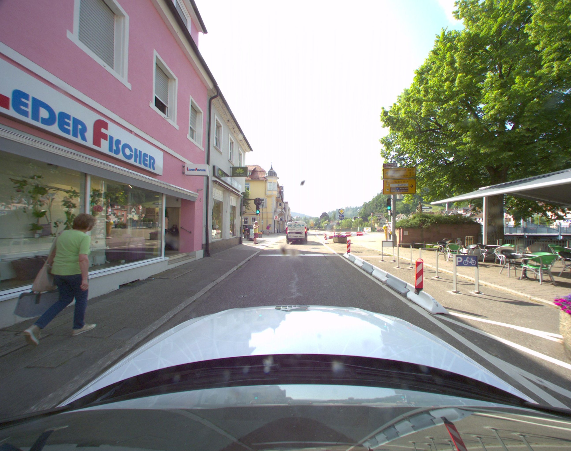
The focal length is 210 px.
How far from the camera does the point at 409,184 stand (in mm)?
15146

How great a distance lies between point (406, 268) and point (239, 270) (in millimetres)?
5708

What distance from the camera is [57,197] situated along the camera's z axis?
13.4 ft

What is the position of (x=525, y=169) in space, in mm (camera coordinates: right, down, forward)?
(12336, -2818, 11192)

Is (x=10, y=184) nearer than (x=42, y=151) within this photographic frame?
No

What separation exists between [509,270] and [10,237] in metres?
13.2

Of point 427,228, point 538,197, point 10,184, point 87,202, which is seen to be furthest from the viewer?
point 427,228

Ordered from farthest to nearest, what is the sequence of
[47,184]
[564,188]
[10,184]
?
[564,188] → [47,184] → [10,184]

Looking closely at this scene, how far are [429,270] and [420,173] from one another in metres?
12.6

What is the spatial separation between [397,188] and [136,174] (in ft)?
50.2

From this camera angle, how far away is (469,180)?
12.8 metres

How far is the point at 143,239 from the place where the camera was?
6439 mm

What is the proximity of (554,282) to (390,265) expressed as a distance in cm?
409

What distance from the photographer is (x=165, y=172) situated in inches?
266

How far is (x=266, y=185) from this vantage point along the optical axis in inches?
1645

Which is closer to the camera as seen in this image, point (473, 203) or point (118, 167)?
point (118, 167)

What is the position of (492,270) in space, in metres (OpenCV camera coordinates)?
(6.96, 1.58, 7.33)

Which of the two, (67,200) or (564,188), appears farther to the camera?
(564,188)

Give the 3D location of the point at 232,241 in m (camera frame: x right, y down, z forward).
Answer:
(-3.68, 1.11, 13.81)

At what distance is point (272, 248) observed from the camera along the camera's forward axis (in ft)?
48.6

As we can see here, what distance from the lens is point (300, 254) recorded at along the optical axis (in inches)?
433

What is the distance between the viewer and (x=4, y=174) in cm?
378

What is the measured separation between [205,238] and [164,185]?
3.70 meters
